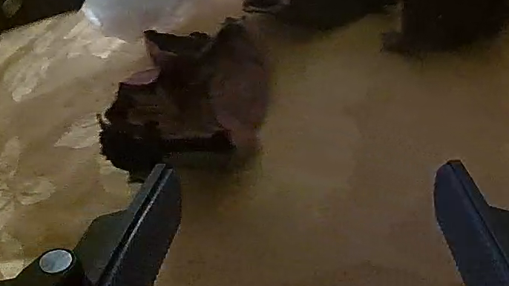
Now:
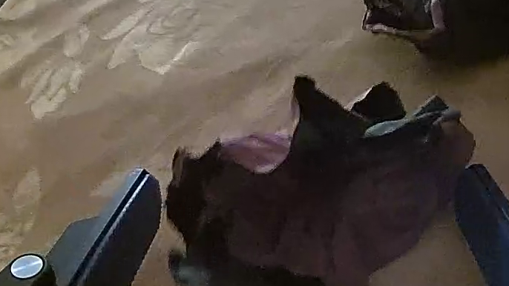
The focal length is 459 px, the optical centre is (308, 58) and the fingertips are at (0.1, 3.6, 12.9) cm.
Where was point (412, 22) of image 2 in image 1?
[271, 1]
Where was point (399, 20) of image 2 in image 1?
[263, 1]
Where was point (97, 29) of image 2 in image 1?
[59, 32]
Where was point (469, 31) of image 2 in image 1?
[313, 3]
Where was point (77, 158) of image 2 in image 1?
[45, 124]
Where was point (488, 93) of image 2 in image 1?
[337, 47]
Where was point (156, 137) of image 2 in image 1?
[99, 104]
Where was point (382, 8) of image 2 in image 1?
out of view
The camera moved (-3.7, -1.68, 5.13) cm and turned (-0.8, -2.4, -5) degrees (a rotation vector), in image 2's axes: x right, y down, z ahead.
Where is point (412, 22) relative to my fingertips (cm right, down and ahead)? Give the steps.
In image 1: (271, 1)
Lens distortion: small
With the camera's turn undone = (271, 1) rotated by (0.8, 2.4, 5) degrees = (296, -8)
Disparity in x = 296 - 412 = -116 px
Pixels from centre = 296 - 308 = -12 px
Depth = (focal length · move right - pixels from centre · move ahead) / disparity = (459 · (-3.7) - (-12) · 5.13) / (-116) = (-1698.3 - (-61.56)) / (-116) = -1636.74 / (-116) = 14.1 cm
Right of the camera = (x - centre x) · depth / focal length = (412 - 308) · 14.1 / 459 = 3.2 cm
Down from the camera = (y - centre y) · depth / focal length = (22 - 58) · 14.1 / 459 = -1.1 cm
From the fingertips = (right, down, depth) - fingertips = (3.2, -1.1, 14.1) - (0.1, 3.6, 12.9) = (3.1, -4.7, 1.2) cm
Between the fingers? no
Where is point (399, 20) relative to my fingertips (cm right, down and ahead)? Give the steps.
In image 1: (263, 1)
Lens distortion: small
With the camera's turn undone = (263, 1) rotated by (0.8, 2.4, 5) degrees = (288, -8)
Disparity in x = 288 - 399 = -111 px
Pixels from centre = 288 - 308 = -20 px
Depth = (focal length · move right - pixels from centre · move ahead) / disparity = (459 · (-3.7) - (-20) · 5.13) / (-111) = (-1698.3 - (-102.6)) / (-111) = -1595.7 / (-111) = 14.4 cm
Right of the camera = (x - centre x) · depth / focal length = (399 - 308) · 14.4 / 459 = 2.9 cm
Down from the camera = (y - centre y) · depth / focal length = (20 - 58) · 14.4 / 459 = -1.2 cm
From the fingertips = (right, down, depth) - fingertips = (2.9, -1.2, 14.4) - (0.1, 3.6, 12.9) = (2.8, -4.8, 1.5) cm
Between the fingers? no
